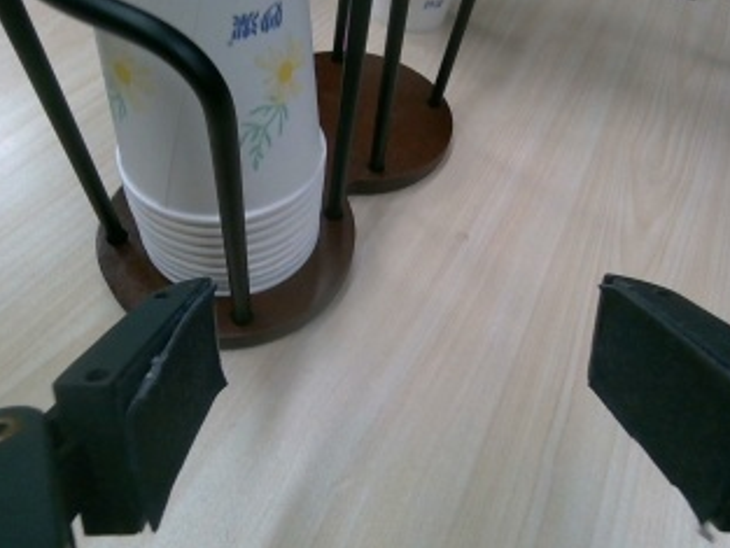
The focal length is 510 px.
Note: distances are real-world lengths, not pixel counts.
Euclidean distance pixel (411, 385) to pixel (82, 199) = 17 centimeters
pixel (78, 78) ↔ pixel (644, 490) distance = 33 centimeters
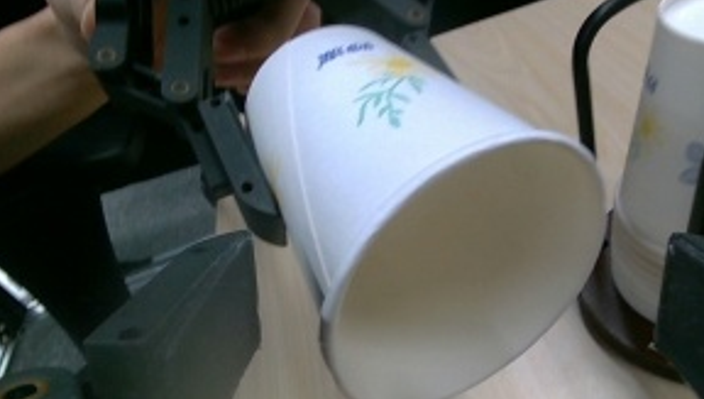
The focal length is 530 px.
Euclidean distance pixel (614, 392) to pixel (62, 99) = 32 centimeters
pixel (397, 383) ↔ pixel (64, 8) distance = 22 centimeters
